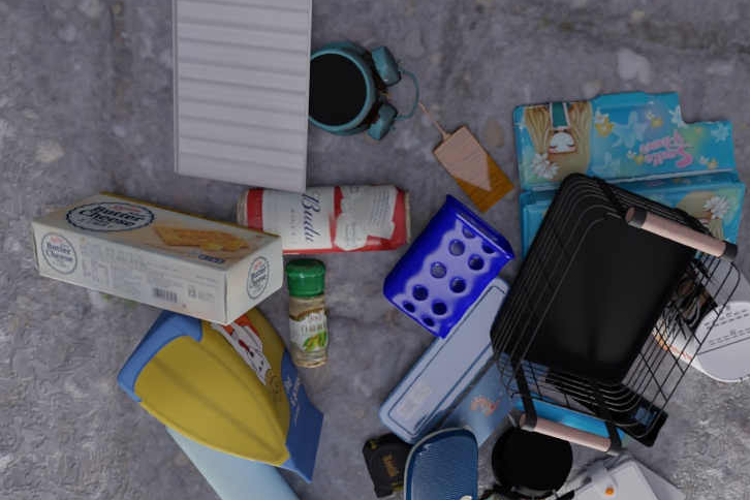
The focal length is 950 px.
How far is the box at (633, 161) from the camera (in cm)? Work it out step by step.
Edge pixels: (520, 184), (744, 184)
Actual size across the view: about 22.9 cm
Size in pixels = 744 - 520 = 224 px
Depth = focal length * actual size / size in pixels = 950 * 22.9 / 224 = 97.1 cm
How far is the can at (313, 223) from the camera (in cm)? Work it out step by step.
Edge pixels: (237, 222), (409, 216)
Actual size across the view: about 17.4 cm
Size in pixels = sqrt((409 - 237)^2 + (222 - 216)^2) = 172 px
Depth = focal length * actual size / size in pixels = 950 * 17.4 / 172 = 96.1 cm
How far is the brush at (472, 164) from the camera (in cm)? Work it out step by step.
Edge pixels: (419, 102), (498, 200)
Actual size across the view: about 12.9 cm
Size in pixels = sqrt((498 - 419)^2 + (200 - 102)^2) = 126 px
Depth = focal length * actual size / size in pixels = 950 * 12.9 / 126 = 97.3 cm
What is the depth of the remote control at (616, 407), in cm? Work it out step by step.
Edge pixels: (548, 369), (657, 437)
Actual size across the view: about 14.4 cm
Size in pixels = sqrt((657 - 548)^2 + (437 - 369)^2) = 128 px
Depth = focal length * actual size / size in pixels = 950 * 14.4 / 128 = 106.9 cm
